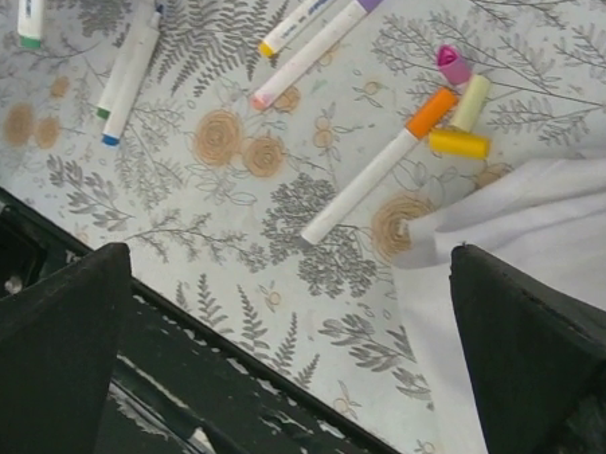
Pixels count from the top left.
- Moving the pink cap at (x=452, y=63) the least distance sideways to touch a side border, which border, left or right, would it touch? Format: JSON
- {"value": "right"}
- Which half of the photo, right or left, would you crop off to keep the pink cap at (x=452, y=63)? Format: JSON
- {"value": "left"}
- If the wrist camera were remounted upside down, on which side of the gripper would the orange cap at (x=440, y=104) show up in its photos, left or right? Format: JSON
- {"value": "left"}
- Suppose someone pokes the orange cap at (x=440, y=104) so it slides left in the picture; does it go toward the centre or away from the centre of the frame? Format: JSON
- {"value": "toward the centre"}
